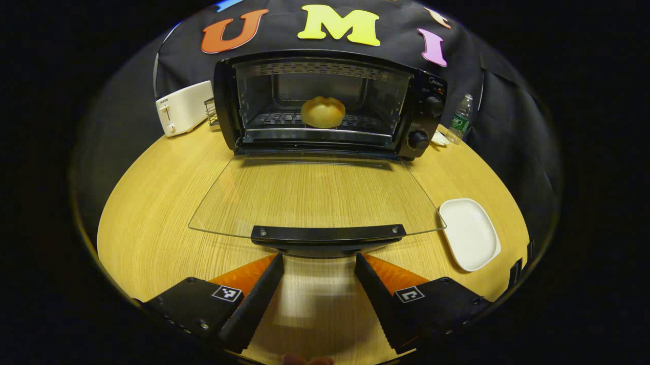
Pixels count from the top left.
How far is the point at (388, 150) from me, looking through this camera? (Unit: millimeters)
Close to 255 mm.
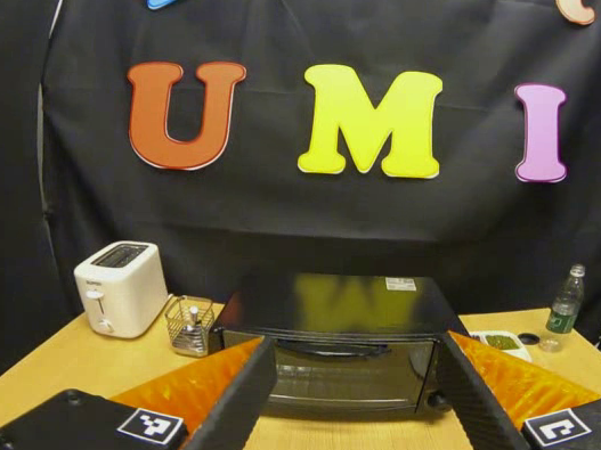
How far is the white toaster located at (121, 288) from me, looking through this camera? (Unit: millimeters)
Close to 607 mm.
